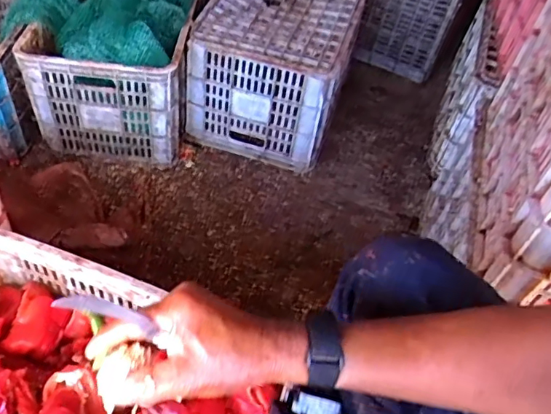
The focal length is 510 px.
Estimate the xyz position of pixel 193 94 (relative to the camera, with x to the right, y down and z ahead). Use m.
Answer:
(-0.196, -0.268, 1.198)

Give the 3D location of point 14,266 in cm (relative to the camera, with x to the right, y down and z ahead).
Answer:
(-40.7, 9.3, 75.8)

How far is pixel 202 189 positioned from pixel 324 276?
0.343 meters

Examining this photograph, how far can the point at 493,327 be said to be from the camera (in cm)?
40.4

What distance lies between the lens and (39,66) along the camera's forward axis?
1009mm

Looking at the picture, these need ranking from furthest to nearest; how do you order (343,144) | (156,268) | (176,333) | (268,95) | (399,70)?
(399,70)
(343,144)
(268,95)
(156,268)
(176,333)

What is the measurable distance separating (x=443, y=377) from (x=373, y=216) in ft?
2.655

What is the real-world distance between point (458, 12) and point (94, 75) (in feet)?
3.209

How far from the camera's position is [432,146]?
1341mm

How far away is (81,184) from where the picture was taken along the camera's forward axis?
1.149 meters

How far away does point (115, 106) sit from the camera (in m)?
1.083

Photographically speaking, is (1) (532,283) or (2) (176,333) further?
(1) (532,283)

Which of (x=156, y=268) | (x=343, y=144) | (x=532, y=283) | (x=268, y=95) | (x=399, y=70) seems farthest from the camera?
(x=399, y=70)

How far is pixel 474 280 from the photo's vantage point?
50.9 cm

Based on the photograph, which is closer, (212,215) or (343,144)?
(212,215)

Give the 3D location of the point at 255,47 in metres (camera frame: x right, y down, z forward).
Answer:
(-0.047, -0.345, 1.096)

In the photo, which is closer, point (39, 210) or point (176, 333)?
point (176, 333)

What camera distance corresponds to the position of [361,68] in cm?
152.3

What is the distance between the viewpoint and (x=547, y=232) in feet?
2.111

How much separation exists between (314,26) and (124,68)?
0.473 m

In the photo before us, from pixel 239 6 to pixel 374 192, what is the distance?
553 mm

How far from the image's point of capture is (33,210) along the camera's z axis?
102.8 cm

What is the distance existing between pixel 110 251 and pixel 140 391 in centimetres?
65.6
